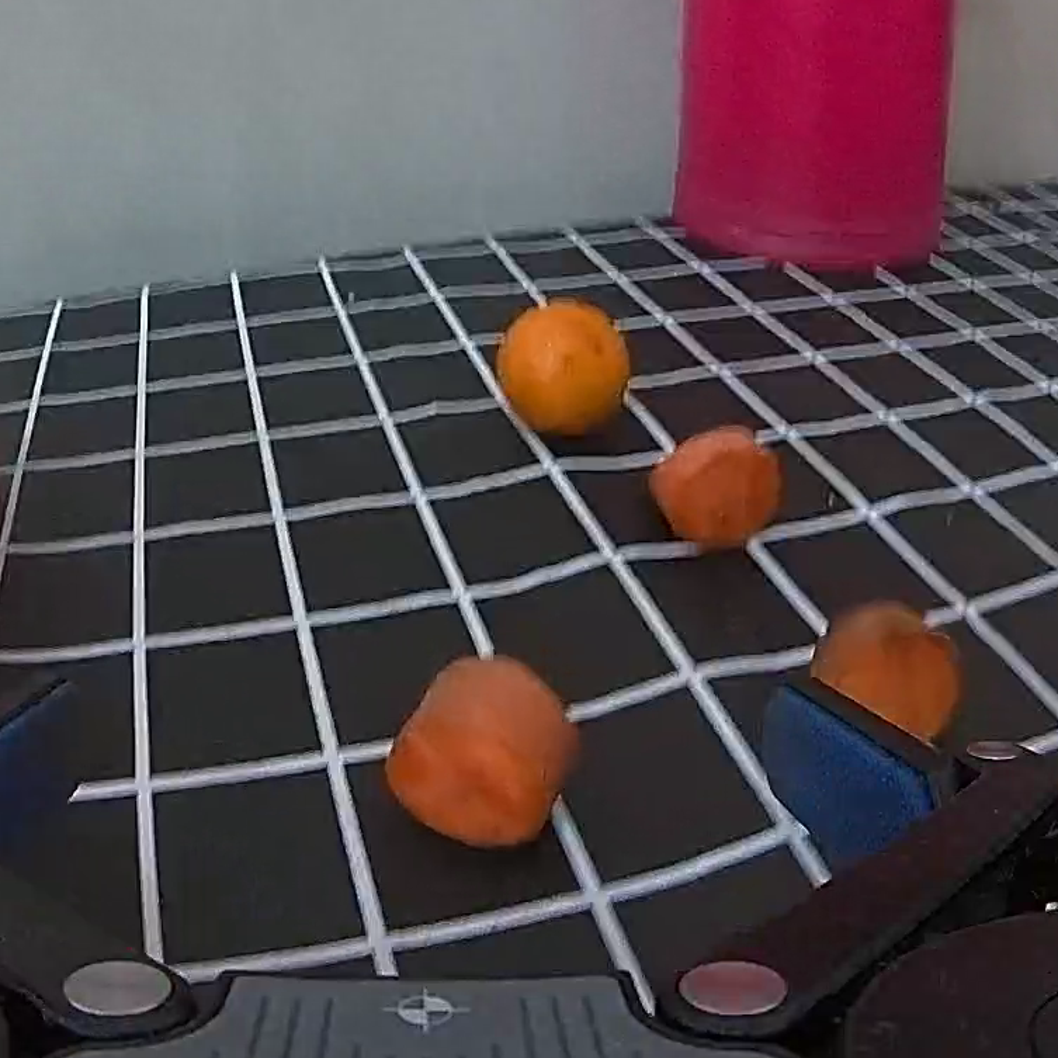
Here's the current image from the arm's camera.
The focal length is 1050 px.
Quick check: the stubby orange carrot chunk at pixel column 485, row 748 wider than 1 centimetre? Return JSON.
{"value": true}
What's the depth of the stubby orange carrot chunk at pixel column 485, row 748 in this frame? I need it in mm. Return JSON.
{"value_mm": 169}
